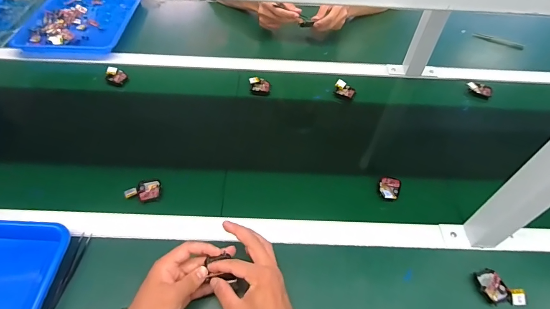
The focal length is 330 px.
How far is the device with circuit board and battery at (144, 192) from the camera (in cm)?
57.0
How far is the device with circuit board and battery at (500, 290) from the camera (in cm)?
48.3
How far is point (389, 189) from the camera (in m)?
0.58
